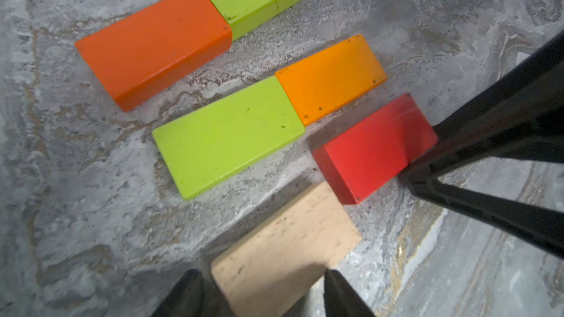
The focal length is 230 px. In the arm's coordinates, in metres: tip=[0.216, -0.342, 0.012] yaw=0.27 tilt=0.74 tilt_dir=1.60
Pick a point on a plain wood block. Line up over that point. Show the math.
Plain wood block: pixel (282, 254)
Where the gripper would land: (264, 283)
Error right in the image ~ 0.005 m
Error up in the image ~ 0.011 m
Image right, in the arm's axes = (cos(yaw), sin(yaw)) = (cos(0.27), sin(0.27)) = (0.964, 0.267)
Image up, in the arm's axes = (-sin(yaw), cos(yaw)) = (-0.267, 0.964)
Move = error right * image right + error up * image up = 0.005 * (0.964, 0.267) + 0.011 * (-0.267, 0.964) = (0.002, 0.012) m
New position = tip + move = (0.216, -0.342) + (0.002, 0.012) = (0.218, -0.330) m
Distance to move = sqrt(0.002**2 + 0.012**2) = 0.012 m
Lined up before moving (within 0.02 m)? 0.012 < 0.02, so yes
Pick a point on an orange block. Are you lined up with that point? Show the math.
Orange block: pixel (331, 78)
Where the gripper would land: (264, 283)
Error right in the image ~ 0.031 m
Error up in the image ~ 0.085 m
Image right, in the arm's axes = (cos(yaw), sin(yaw)) = (cos(0.27), sin(0.27)) = (0.964, 0.267)
Image up, in the arm's axes = (-sin(yaw), cos(yaw)) = (-0.267, 0.964)
Move = error right * image right + error up * image up = 0.031 * (0.964, 0.267) + 0.085 * (-0.267, 0.964) = (0.007, 0.090) m
New position = tip + move = (0.216, -0.342) + (0.007, 0.090) = (0.223, -0.252) m
Distance to move = sqrt(0.007**2 + 0.090**2) = 0.090 m
Lined up (within 0.02 m)? 0.090 >= 0.02, so no
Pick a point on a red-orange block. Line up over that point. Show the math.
Red-orange block: pixel (151, 48)
Where the gripper would land: (264, 283)
Error right in the image ~ -0.049 m
Error up in the image ~ 0.087 m
Image right, in the arm's axes = (cos(yaw), sin(yaw)) = (cos(0.27), sin(0.27)) = (0.964, 0.267)
Image up, in the arm's axes = (-sin(yaw), cos(yaw)) = (-0.267, 0.964)
Move = error right * image right + error up * image up = -0.049 * (0.964, 0.267) + 0.087 * (-0.267, 0.964) = (-0.070, 0.071) m
New position = tip + move = (0.216, -0.342) + (-0.070, 0.071) = (0.146, -0.271) m
Distance to move = sqrt((-0.070)**2 + 0.071**2) = 0.100 m
Lined up before moving (within 0.02 m)? 0.100 >= 0.02, so no
